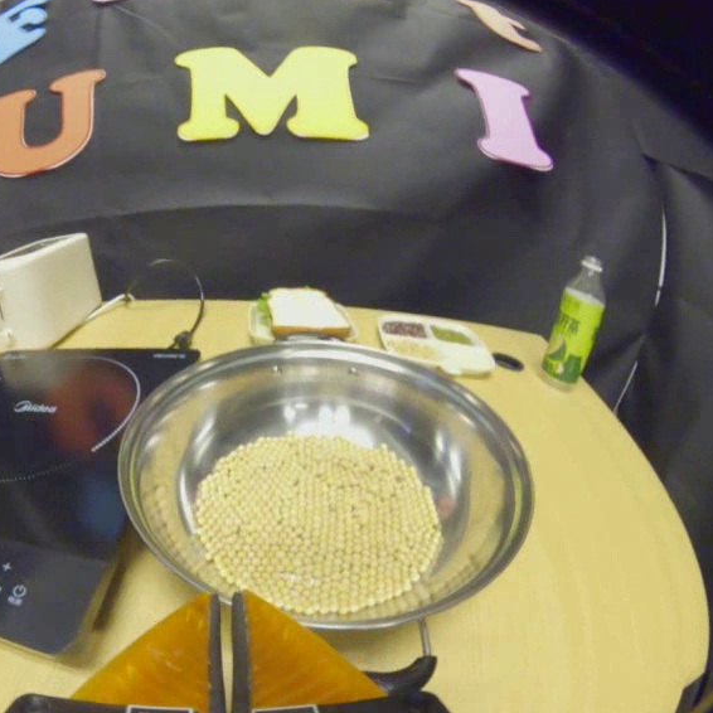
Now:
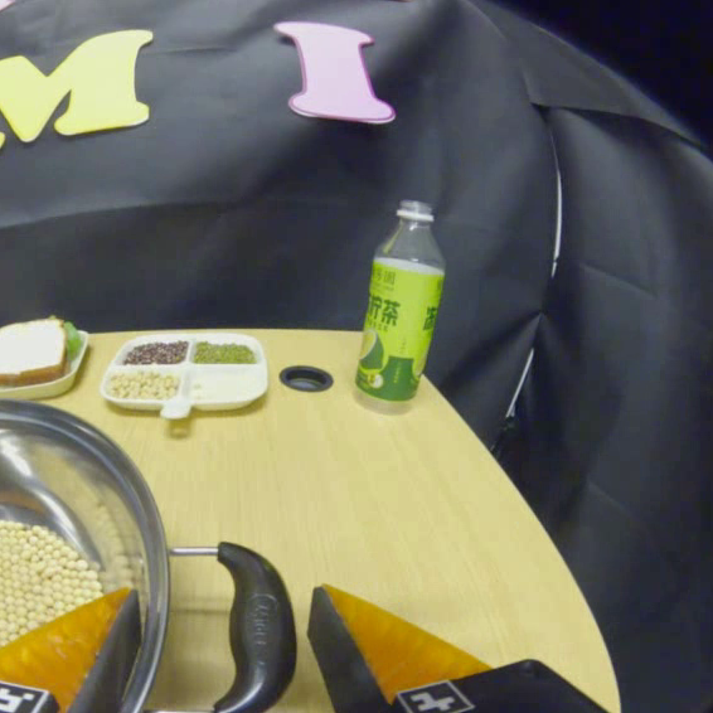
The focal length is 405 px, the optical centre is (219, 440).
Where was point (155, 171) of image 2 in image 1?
[378, 182]
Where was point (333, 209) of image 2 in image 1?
[505, 233]
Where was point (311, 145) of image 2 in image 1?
[494, 180]
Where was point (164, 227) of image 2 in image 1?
[383, 228]
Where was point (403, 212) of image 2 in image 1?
[585, 262]
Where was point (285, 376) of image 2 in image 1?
[493, 357]
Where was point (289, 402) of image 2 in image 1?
[503, 375]
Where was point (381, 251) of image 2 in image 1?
[570, 284]
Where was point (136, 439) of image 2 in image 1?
hidden
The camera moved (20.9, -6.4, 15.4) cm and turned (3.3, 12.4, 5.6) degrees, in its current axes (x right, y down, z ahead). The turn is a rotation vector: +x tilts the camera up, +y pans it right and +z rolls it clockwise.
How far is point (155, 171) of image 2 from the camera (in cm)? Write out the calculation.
Match in image 1: (378, 182)
Lens distortion: too large to triangulate
Depth ≈ 48.5 cm
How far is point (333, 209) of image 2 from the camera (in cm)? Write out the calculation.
Match in image 1: (505, 233)
Lens distortion: too large to triangulate
Depth ≈ 52.9 cm
